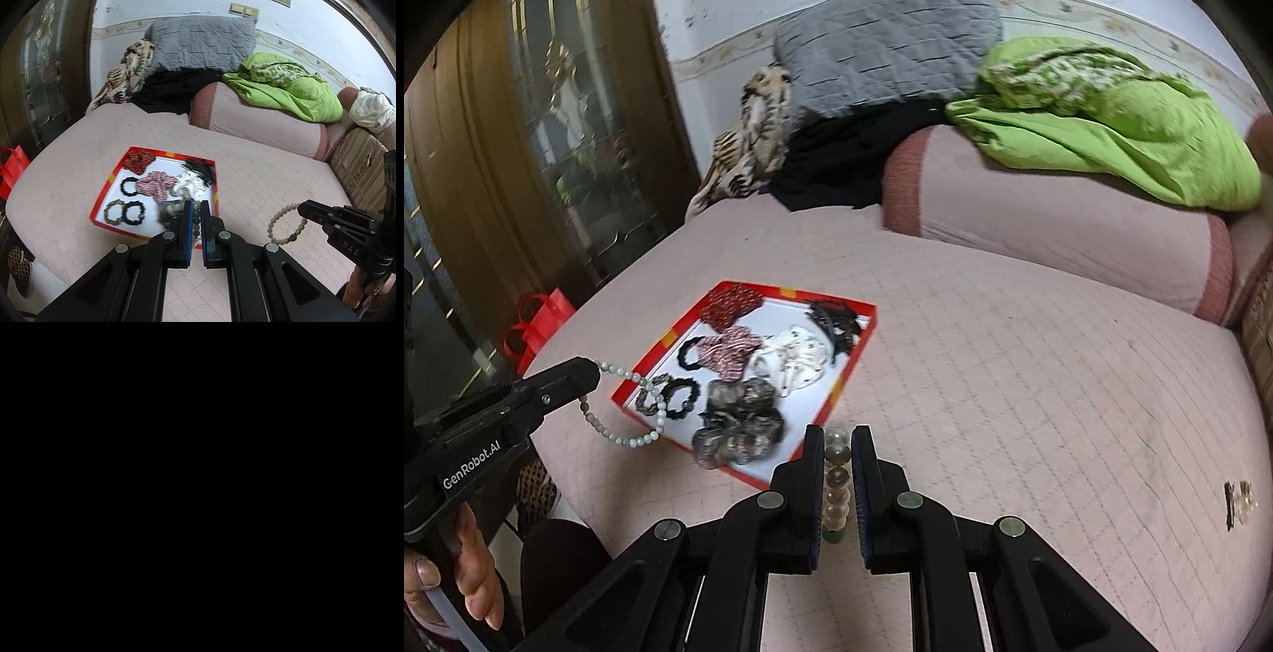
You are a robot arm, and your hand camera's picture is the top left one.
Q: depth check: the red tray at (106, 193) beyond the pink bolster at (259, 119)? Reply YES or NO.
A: NO
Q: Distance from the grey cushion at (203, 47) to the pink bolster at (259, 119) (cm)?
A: 46.2 cm
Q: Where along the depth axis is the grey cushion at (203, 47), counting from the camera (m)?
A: 0.599 m
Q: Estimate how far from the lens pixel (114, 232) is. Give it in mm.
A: 253 mm
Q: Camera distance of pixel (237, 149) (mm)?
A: 584 mm
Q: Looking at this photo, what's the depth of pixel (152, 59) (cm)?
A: 63.0 cm
